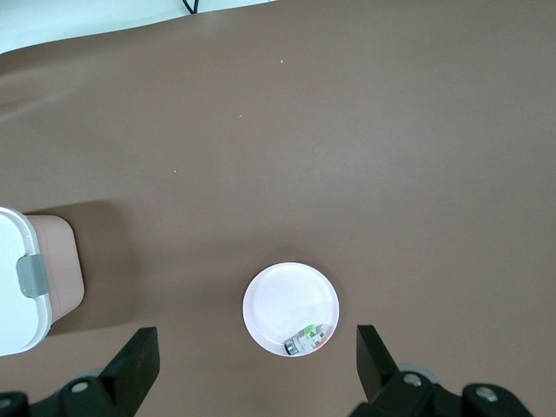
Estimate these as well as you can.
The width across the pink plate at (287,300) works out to 0.184 m.
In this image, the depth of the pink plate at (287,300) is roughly 0.649 m.
